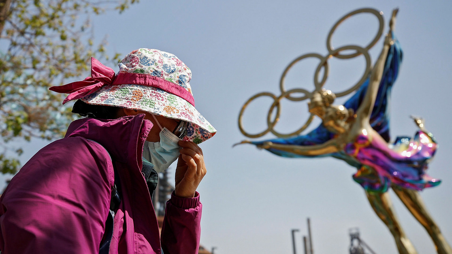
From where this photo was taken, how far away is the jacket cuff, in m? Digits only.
1.58
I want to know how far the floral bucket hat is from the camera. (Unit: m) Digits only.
1.51
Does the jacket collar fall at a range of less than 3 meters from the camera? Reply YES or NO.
YES
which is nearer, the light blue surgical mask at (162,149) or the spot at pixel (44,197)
spot at pixel (44,197)
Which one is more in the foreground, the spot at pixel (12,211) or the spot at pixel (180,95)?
spot at pixel (12,211)
